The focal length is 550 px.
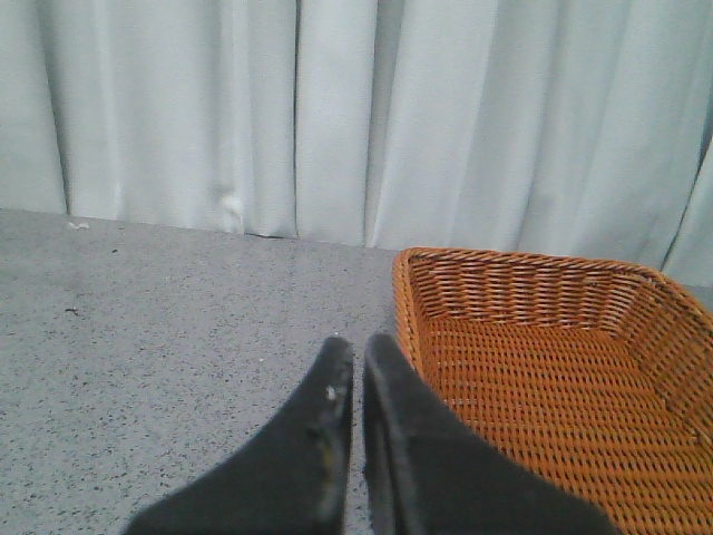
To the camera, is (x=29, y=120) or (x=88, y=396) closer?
(x=88, y=396)

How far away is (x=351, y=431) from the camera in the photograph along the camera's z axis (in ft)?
0.30

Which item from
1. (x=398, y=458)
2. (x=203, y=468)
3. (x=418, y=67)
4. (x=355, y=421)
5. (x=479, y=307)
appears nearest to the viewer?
(x=398, y=458)

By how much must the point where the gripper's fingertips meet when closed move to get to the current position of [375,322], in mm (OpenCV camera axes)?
(17, 37, 383)

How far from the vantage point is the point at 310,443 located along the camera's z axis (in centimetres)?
7.1

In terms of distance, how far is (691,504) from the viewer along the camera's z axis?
31.9 centimetres

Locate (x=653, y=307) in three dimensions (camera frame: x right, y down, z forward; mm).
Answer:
(249, 52, 467)

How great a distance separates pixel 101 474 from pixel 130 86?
42.1cm

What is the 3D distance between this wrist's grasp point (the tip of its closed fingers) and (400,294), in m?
0.30

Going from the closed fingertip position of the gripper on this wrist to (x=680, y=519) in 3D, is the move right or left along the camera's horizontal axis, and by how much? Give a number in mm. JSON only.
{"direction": "right", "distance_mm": 181}

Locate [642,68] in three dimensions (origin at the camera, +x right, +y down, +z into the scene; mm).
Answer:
(275, -171, 536)

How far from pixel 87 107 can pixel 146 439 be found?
0.42 metres

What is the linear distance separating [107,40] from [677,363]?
1.983 feet

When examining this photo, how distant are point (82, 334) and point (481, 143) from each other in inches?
16.68

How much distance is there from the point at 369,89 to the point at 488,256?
0.22 m

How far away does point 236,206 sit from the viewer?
64.4 cm

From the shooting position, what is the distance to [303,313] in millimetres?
503

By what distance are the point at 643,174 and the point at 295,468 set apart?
1.977 ft

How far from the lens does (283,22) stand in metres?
0.55

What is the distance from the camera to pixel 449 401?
38.5cm

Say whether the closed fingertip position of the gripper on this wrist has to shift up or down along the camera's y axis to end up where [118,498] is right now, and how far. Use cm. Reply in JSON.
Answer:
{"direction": "down", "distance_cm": 10.6}

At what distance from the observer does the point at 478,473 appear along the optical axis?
6.3 cm

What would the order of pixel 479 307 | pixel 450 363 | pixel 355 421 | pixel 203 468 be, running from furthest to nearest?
pixel 479 307
pixel 450 363
pixel 203 468
pixel 355 421

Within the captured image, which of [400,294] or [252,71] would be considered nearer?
[400,294]

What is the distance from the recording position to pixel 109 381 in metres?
0.39

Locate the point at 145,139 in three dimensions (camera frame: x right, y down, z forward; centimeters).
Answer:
(-23.7, -11.8, 61.9)

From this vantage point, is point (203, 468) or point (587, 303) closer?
point (203, 468)
